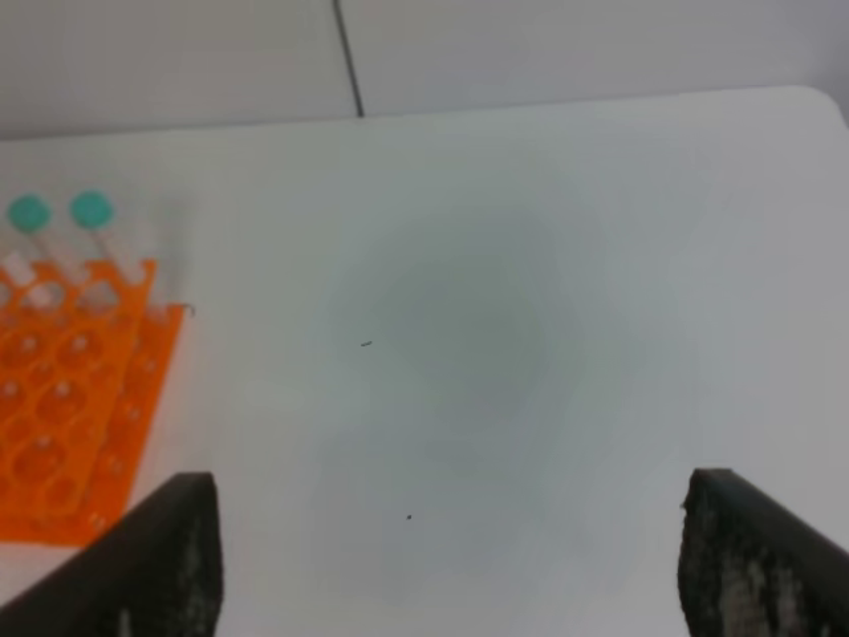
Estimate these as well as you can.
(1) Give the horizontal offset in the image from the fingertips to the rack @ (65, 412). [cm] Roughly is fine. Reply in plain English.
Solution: The lateral move that lines the hand up with the rack @ (65, 412) is 19cm left.
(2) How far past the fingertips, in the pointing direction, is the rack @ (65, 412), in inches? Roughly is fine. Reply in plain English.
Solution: The approach-axis offset between the TCP and the rack @ (65, 412) is 11in.
